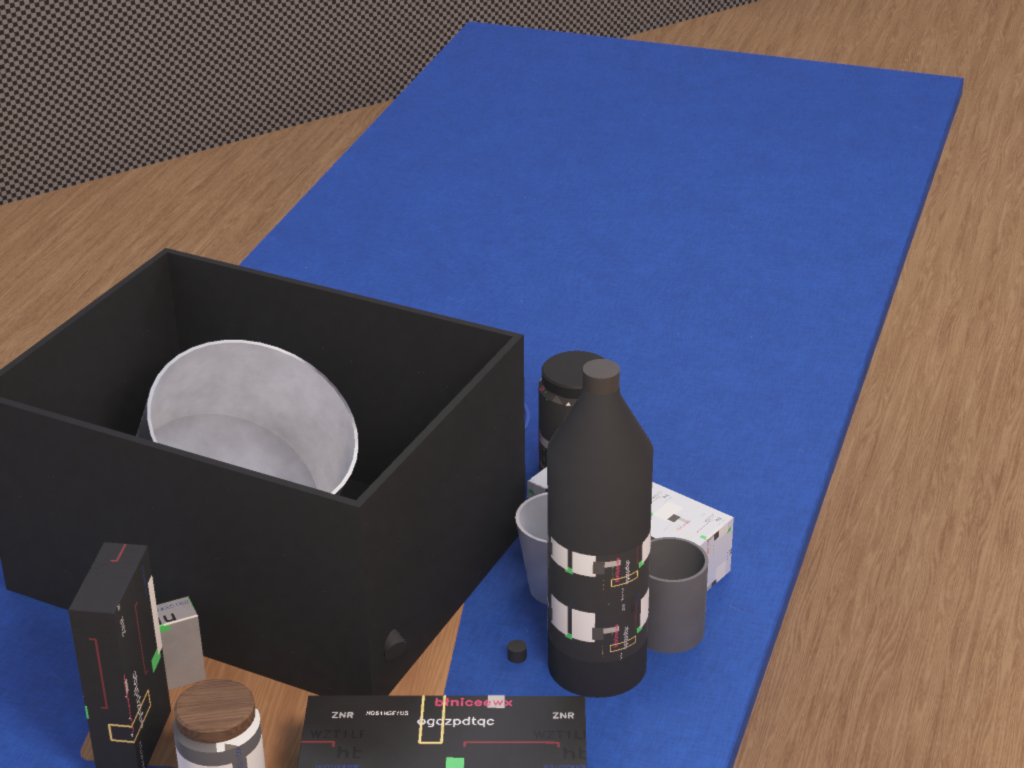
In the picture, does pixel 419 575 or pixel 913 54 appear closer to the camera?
pixel 419 575

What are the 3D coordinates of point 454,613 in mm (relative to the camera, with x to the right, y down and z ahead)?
(-53, 212, 1772)

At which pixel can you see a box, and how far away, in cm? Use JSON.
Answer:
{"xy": [120, 657], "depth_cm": 151.9}

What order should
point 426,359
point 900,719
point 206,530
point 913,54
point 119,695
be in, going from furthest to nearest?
point 913,54, point 900,719, point 426,359, point 206,530, point 119,695

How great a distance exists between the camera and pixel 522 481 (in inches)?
72.84

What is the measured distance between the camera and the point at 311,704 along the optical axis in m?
1.577

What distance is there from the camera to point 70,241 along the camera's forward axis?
4430 millimetres

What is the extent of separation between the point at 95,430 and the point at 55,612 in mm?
234

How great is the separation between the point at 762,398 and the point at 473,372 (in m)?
0.411

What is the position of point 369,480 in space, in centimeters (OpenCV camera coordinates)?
(-14.4, 9.8, 194.2)

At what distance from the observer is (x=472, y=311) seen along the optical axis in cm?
224.7

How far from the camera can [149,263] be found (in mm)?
1894

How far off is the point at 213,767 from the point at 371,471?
48.7 centimetres

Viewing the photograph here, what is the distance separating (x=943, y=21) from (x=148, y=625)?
4385 mm

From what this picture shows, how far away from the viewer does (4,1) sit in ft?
14.337

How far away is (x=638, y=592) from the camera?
1631 mm

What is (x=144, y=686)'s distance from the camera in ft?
5.201

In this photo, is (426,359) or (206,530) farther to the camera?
(426,359)

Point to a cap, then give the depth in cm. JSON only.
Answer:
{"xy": [517, 651], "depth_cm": 170.9}
